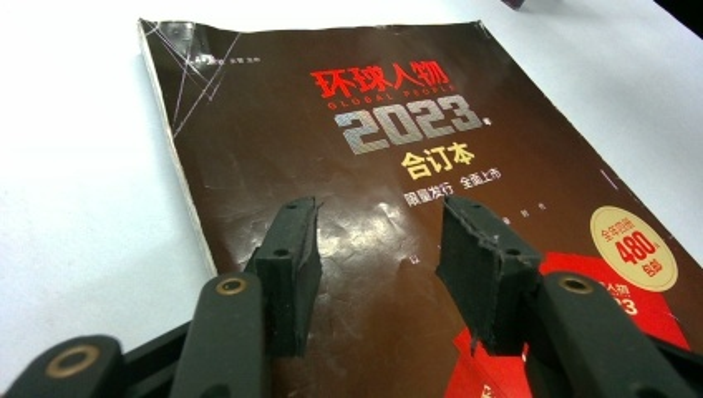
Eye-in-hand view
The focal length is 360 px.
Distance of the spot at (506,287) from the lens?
approximately 7.0 centimetres
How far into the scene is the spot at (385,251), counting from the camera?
approximately 13.4 centimetres
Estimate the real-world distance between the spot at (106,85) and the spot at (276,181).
approximately 7.8 centimetres
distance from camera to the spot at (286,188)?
approximately 13.4 centimetres
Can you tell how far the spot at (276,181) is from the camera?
approximately 13.4 centimetres
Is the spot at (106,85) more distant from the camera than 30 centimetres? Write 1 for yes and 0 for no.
0
